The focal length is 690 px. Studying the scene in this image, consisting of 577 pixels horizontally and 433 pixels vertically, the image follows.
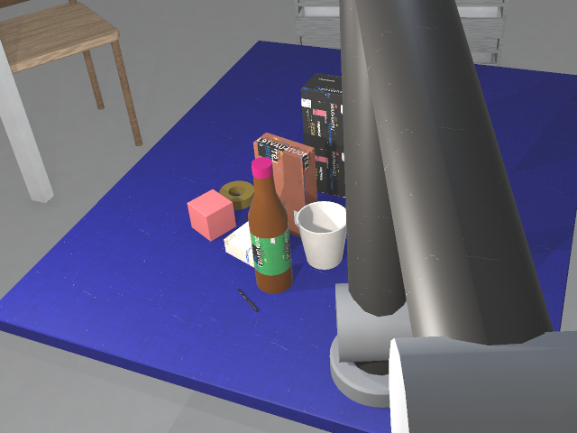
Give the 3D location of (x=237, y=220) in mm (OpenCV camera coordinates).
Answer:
(-93, 7, 1254)

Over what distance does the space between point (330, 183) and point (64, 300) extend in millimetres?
511

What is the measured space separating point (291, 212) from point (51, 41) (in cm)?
155.2

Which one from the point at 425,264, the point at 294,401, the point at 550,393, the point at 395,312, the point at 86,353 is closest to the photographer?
the point at 550,393

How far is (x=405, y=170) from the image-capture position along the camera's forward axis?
1.467 feet

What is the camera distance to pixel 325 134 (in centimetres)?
121.7

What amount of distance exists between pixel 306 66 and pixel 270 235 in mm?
814

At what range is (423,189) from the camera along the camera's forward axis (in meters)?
0.428

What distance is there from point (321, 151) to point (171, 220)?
11.93 inches

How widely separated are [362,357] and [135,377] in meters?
1.044

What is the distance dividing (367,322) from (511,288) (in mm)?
487

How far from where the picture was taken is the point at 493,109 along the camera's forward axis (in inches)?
59.03

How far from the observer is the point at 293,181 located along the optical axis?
44.57 inches

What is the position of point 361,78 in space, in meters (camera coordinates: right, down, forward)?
(0.079, -0.147, 0.736)

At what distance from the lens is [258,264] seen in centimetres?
107.2

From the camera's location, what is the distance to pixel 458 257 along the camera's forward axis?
0.394 m

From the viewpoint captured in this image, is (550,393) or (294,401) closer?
(550,393)

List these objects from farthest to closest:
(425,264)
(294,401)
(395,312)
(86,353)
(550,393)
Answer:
1. (86,353)
2. (294,401)
3. (395,312)
4. (425,264)
5. (550,393)

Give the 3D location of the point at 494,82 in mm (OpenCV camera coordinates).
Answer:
(478, -310, 1594)

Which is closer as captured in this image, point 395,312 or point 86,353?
point 395,312

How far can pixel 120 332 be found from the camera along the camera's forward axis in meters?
1.056

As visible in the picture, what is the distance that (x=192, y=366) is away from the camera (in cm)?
99.3

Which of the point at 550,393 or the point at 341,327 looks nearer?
the point at 550,393
